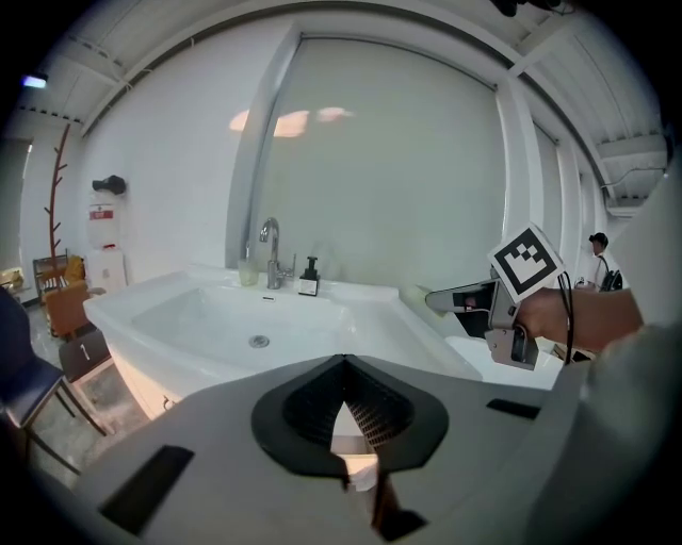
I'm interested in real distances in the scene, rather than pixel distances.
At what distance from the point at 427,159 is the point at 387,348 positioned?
940 millimetres

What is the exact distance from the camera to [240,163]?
57.2 cm

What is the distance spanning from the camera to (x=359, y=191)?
0.728 m

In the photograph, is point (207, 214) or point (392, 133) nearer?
point (207, 214)

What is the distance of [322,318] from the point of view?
0.554 metres

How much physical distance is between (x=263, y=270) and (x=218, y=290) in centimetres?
27.3

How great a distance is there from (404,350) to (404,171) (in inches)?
32.00

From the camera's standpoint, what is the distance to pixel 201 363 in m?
0.187

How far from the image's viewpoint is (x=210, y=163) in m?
0.533

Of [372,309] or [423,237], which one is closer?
[372,309]

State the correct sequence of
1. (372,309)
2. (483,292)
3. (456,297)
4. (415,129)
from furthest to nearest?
(415,129) → (372,309) → (456,297) → (483,292)

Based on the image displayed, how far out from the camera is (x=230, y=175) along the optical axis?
0.550 m

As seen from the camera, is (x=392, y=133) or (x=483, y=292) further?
(x=392, y=133)

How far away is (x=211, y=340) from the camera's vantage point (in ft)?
1.351

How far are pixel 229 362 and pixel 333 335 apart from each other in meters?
0.329

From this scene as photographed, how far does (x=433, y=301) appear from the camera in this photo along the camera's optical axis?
9.02 inches

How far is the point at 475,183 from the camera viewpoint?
0.728 m

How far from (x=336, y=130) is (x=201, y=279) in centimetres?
95.9

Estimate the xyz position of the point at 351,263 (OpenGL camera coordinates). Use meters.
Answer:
(0.046, 0.043, -0.788)

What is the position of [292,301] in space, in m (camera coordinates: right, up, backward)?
(-0.175, -0.105, -0.552)

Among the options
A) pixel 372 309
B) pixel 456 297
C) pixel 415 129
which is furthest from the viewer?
pixel 415 129

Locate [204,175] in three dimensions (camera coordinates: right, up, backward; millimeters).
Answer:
(-640, 453, -543)

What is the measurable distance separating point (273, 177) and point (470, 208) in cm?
109.8
